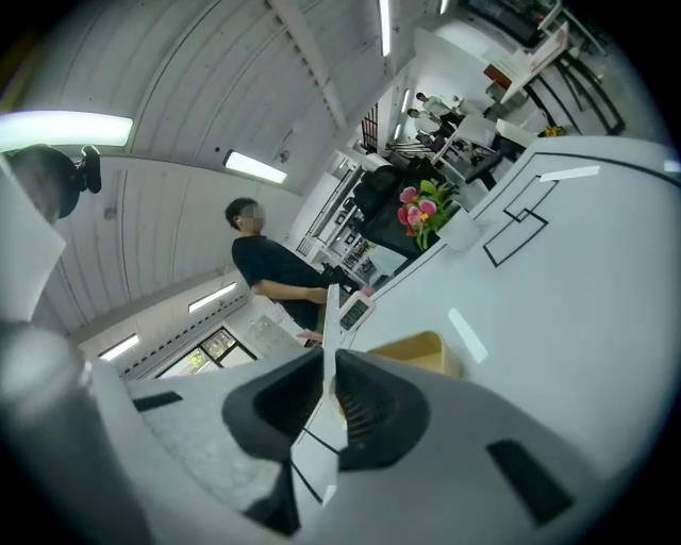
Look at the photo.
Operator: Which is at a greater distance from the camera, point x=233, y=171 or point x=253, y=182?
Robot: point x=253, y=182
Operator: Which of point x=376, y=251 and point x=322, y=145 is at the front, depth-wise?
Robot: point x=376, y=251
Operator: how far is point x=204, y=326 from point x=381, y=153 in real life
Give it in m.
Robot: 6.84
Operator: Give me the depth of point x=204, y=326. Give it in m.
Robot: 3.25
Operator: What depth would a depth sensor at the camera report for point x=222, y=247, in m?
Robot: 2.63
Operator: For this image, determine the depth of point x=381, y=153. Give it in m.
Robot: 4.17
